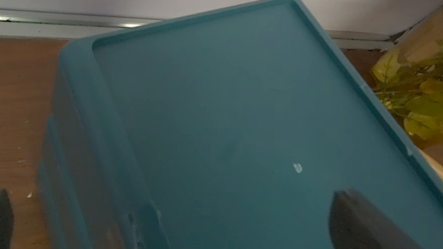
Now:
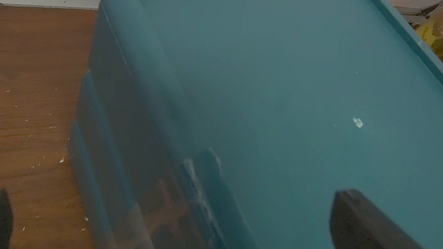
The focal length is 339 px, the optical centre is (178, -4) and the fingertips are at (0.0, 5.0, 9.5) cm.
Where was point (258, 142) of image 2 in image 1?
[199, 192]
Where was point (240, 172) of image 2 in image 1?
[178, 223]
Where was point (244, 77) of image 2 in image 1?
[191, 128]
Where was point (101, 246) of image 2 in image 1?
out of view
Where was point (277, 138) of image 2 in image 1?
[217, 187]
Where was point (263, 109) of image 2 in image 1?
[207, 158]
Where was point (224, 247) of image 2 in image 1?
out of view
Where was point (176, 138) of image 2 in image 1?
[120, 191]
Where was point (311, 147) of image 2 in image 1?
[249, 194]
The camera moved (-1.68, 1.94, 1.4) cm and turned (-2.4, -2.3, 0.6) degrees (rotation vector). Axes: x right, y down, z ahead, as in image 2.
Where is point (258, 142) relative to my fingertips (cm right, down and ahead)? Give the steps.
In image 1: (199, 192)
Lens distortion: small
With the camera's turn undone = (199, 192) rotated by (2.4, 2.3, -0.6) degrees = (214, 174)
Disparity in x = 214 - 258 = -44 px
Pixels from centre = 214 - 178 = 36 px
Depth = (focal length · move right - pixels from centre · move ahead) / disparity = (339 · (-1.68) - 36 · 1.4) / (-44) = (-569.52 - 50.4) / (-44) = -619.92 / (-44) = 14.1 cm
Right of the camera ≈ 3.3 cm
Down from the camera ≈ 5.7 cm
From the fingertips = (right, down, depth) - fingertips = (3.3, 5.7, 14.1) - (0.0, 5.0, 9.5) = (3.3, 0.7, 4.6) cm
Between the fingers? no
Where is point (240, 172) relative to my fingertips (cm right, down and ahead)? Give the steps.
In image 1: (178, 223)
Lens distortion: small
With the camera's turn undone = (178, 223) rotated by (2.4, 2.3, -0.6) degrees = (194, 203)
Disparity in x = 194 - 240 = -46 px
Pixels from centre = 194 - 178 = 16 px
Depth = (focal length · move right - pixels from centre · move ahead) / disparity = (339 · (-1.68) - 16 · 1.4) / (-46) = (-569.52 - 22.4) / (-46) = -591.92 / (-46) = 12.9 cm
Right of the camera ≈ 2.4 cm
Down from the camera ≈ 6.3 cm
From the fingertips = (right, down, depth) - fingertips = (2.4, 6.3, 12.9) - (0.0, 5.0, 9.5) = (2.4, 1.3, 3.4) cm
Between the fingers? no
